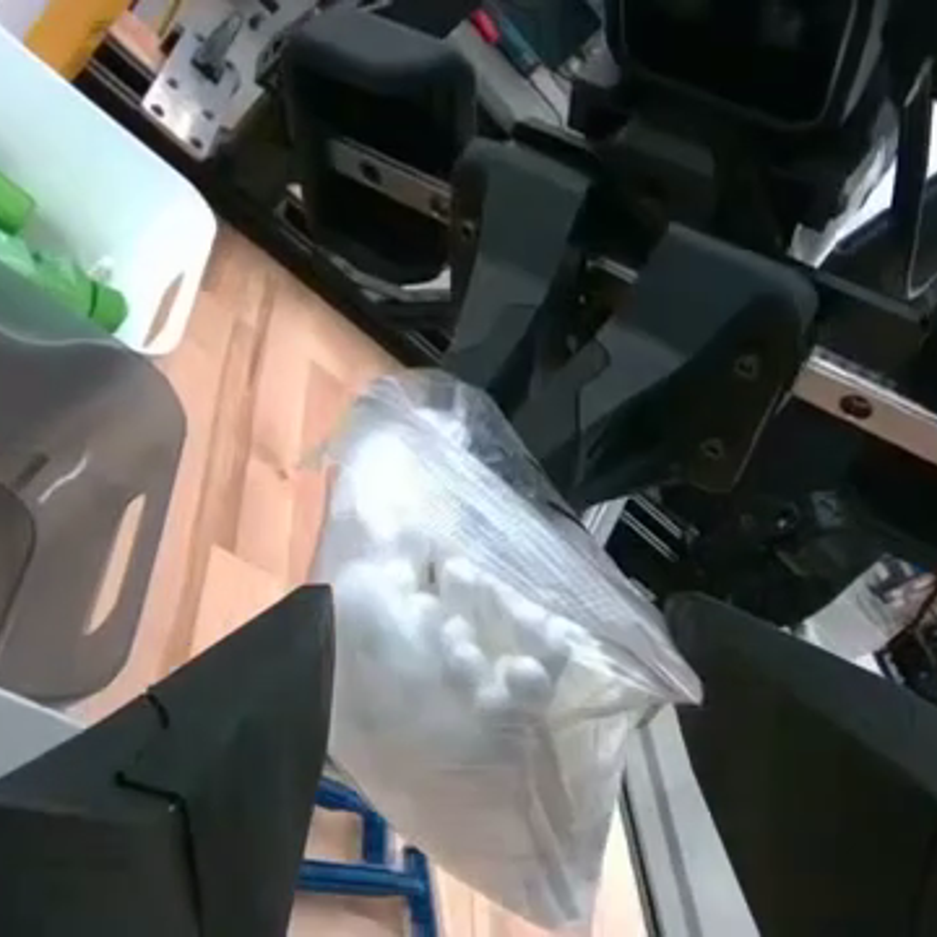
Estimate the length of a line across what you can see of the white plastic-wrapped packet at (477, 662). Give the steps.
Actual span ≈ 6.0 cm
Opposite edges: (334, 481), (608, 829)
Span in pixels = √((608 - 334)² + (829 - 481)²) = 443 px
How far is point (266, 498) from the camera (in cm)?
44.0
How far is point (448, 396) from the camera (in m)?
0.134
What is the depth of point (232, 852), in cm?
6.9
